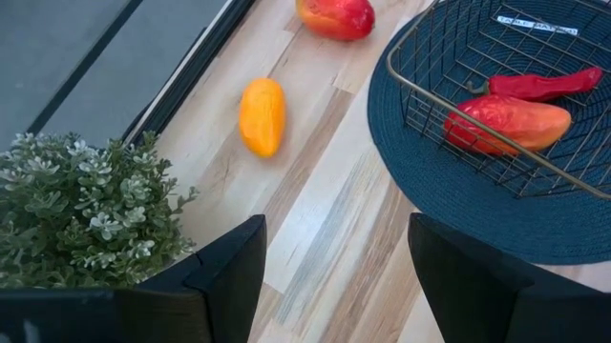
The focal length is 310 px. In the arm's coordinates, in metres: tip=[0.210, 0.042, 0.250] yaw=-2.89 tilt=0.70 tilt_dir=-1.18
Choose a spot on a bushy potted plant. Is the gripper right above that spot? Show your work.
Bushy potted plant: at (90, 233)
Going straight down, the gripper lands at: (344, 266)
Gap right in the image ~ -0.188 m
Gap up in the image ~ 0.015 m
Image right, in the arm's axes = (cos(yaw), sin(yaw)) = (cos(-2.89), sin(-2.89)) = (-0.969, -0.249)
Image up, in the arm's axes = (-sin(yaw), cos(yaw)) = (0.249, -0.969)
Move = gap right * image right + gap up * image up = -0.188 * (-0.969, -0.249) + 0.015 * (0.249, -0.969) = (0.186, 0.032) m
Target = tip + move = (0.210, 0.042) + (0.186, 0.032) = (0.396, 0.074) m
Distance to move = sqrt(0.186**2 + 0.032**2) = 0.189 m
Lined up (within 0.02 m)? 0.189 >= 0.02, so no
